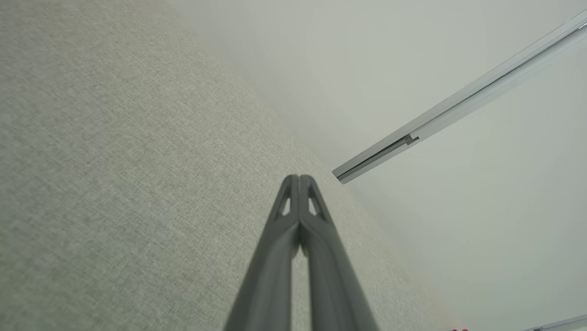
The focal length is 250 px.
From the viewpoint of this photo, pixel (130, 296) is 13.8 centimeters away.
From the lens, pixel (543, 184) is about 67.8 centimeters away.
Pixel (573, 303) lies at roughly 86.5 centimeters from the camera.
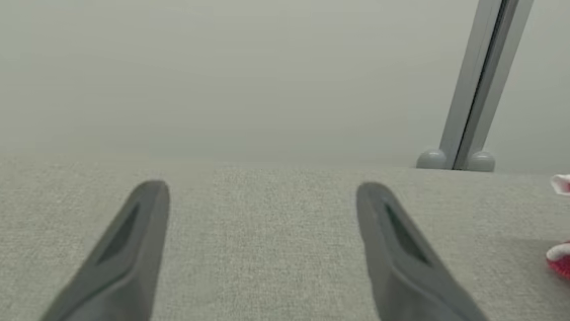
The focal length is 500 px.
From the viewpoint of this photo, pixel (63, 103) is 68.8 centimeters away.
From the lens, pixel (383, 243) is about 8.8 centimeters away.
Pixel (46, 136) lies at roughly 71.4 centimeters from the camera.
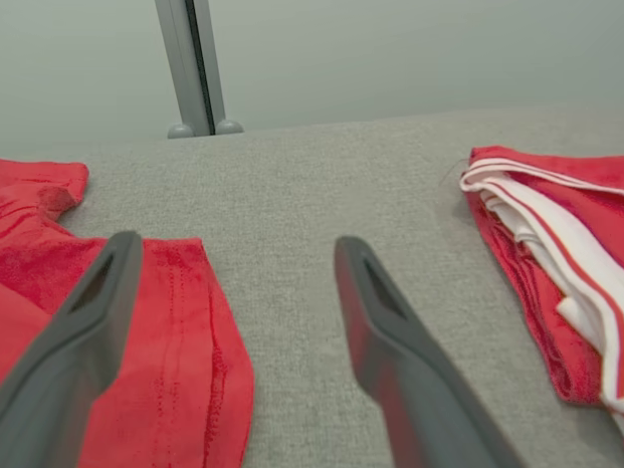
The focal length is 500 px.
From the viewpoint of this photo, pixel (171, 270) is 23.2 centimeters away.
From the lens, pixel (370, 118) is about 69.9 centimeters away.
Pixel (542, 164) lies at roughly 27.8 centimeters from the camera.
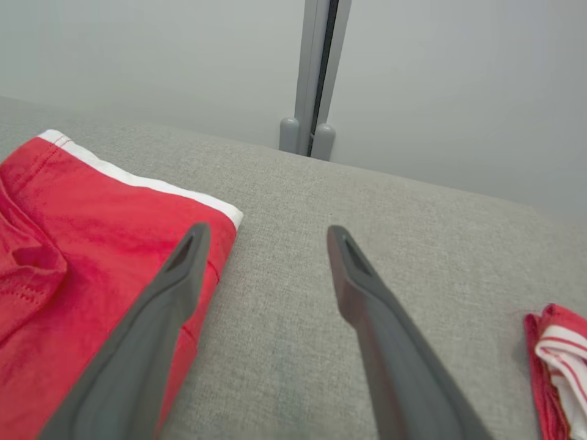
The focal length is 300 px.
From the viewpoint of this photo, the garment located at (47, 263) is 15.5 centimeters away.
From the lens, pixel (277, 198) is about 27.0 centimeters away.
Pixel (345, 209) lies at roughly 27.2 centimeters from the camera.
